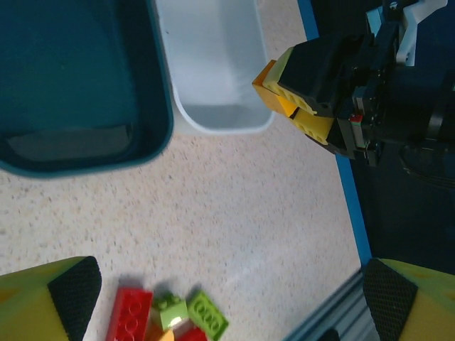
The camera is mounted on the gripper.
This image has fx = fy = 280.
Input: vertical offset, wrist-cam image, gripper line to the teal tray at pixel (86, 104)
Output: up: 1 mm
Input: Where does the red lego at pixel (133, 302) sit laterally compared with the fingertips?
Output: left: 100 mm
Input: Depth to the teal tray at pixel (86, 104), please.
Output: about 295 mm
Input: What's the distance between the gripper's fingertips and the green lego at pixel (206, 315)?
Output: about 289 mm
Input: If the gripper were to line up with the teal tray at pixel (86, 104), would it shift left or right?
Output: left
